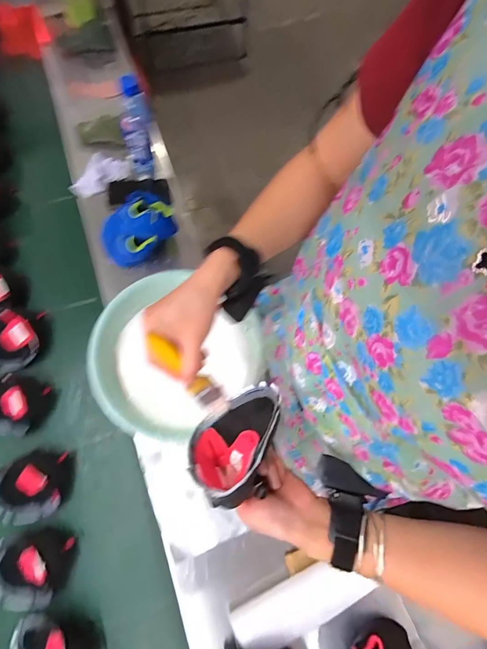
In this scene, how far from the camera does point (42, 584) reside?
19.31 inches

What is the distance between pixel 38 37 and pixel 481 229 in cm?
128.4

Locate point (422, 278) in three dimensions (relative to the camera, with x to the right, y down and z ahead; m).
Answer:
(0.094, -0.024, 0.185)

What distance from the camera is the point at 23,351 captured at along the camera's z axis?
620mm

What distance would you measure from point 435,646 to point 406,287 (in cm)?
67.8

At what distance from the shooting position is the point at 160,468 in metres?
0.591

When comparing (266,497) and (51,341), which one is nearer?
(266,497)

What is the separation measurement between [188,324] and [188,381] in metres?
0.064

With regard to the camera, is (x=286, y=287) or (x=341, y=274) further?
(x=286, y=287)

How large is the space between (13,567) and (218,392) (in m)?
0.511

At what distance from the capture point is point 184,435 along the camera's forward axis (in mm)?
542

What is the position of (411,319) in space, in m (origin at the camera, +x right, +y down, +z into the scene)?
(0.091, -0.002, 0.192)

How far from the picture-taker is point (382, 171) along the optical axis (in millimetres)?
214

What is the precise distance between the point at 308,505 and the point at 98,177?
0.821 meters

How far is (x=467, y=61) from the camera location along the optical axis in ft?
0.578

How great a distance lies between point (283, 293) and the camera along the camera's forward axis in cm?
58.3

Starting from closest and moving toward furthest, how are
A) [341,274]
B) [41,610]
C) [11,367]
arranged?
[341,274], [41,610], [11,367]

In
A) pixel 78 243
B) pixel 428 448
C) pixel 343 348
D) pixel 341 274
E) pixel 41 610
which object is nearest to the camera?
pixel 428 448

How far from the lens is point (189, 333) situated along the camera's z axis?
1.092ft

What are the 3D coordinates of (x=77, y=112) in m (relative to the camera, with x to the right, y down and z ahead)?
(-0.501, -0.633, 0.922)

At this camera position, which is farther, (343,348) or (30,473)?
(30,473)

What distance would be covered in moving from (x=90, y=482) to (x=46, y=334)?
1.037ft

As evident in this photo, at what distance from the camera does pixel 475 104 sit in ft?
0.565
